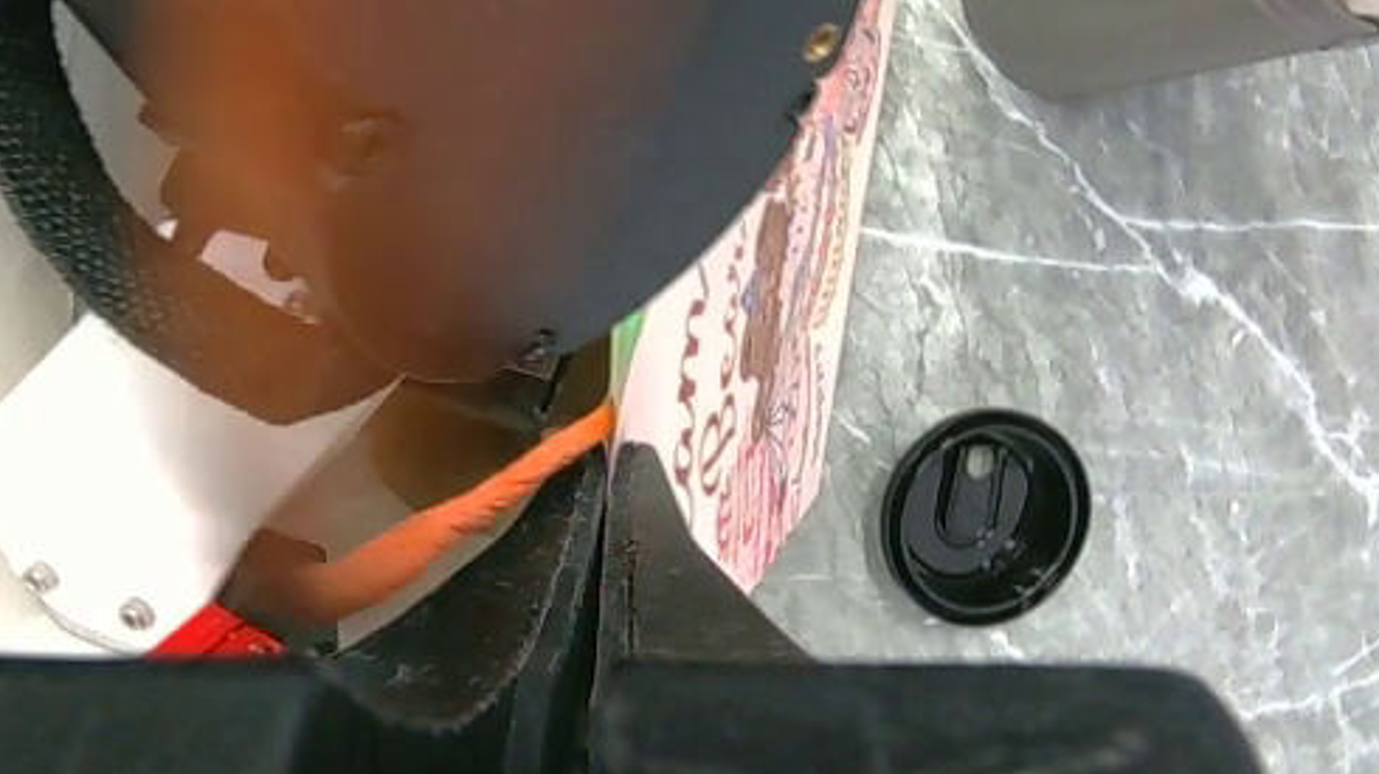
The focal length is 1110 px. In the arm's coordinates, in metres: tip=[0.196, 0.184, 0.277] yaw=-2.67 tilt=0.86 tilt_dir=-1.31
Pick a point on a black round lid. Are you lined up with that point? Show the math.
Black round lid: at (983, 513)
Going straight down, the gripper lands at: (469, 349)
Gap right in the picture ~ 0.210 m
Gap up in the picture ~ -0.070 m
Picture right, in the arm's axes = (cos(yaw), sin(yaw)) = (cos(-2.67), sin(-2.67)) = (-0.891, -0.454)
Picture up, in the arm's axes = (-sin(yaw), cos(yaw)) = (0.454, -0.891)
Move = gap right * picture right + gap up * picture up = 0.210 * (-0.891, -0.454) + (-0.070) * (0.454, -0.891) = (-0.219, -0.033) m
Target = tip + move = (0.196, 0.184) + (-0.219, -0.033) = (-0.023, 0.151) m
Length of the move = sqrt((-0.219)**2 + (-0.033)**2) = 0.221 m
Lined up (within 0.02 m)? 0.221 >= 0.02, so no
